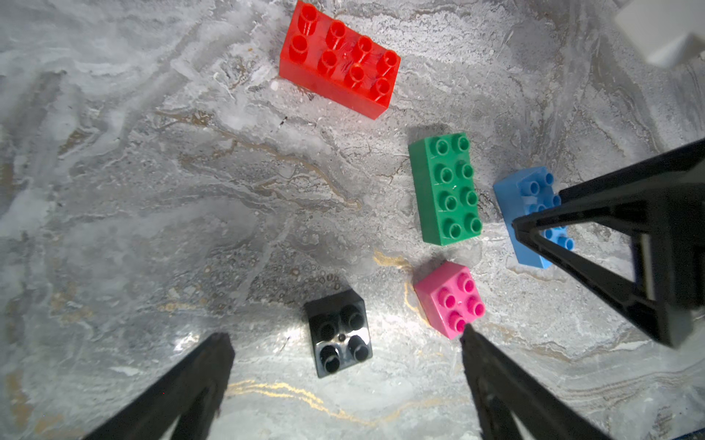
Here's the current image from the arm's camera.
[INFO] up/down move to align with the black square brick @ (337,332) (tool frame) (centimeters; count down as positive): 2.3
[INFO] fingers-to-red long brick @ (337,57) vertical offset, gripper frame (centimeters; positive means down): -9.7
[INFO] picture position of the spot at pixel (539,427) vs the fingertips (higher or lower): lower
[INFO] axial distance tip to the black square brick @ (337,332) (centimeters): 2.5
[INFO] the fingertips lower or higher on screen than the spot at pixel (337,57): lower
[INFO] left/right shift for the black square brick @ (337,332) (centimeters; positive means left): 0.5
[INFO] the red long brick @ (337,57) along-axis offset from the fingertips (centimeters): 9.5
